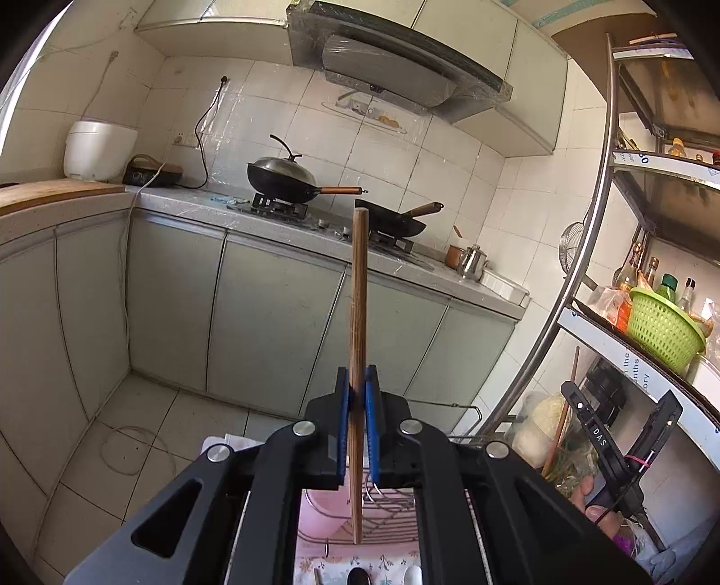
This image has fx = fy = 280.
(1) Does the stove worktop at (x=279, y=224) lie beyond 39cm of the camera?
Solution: Yes.
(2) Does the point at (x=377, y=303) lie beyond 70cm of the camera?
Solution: Yes.
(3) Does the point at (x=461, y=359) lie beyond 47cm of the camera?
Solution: Yes.
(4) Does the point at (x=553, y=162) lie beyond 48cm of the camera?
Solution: Yes.
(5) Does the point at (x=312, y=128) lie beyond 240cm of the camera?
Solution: No.
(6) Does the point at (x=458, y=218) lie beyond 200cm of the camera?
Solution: No.
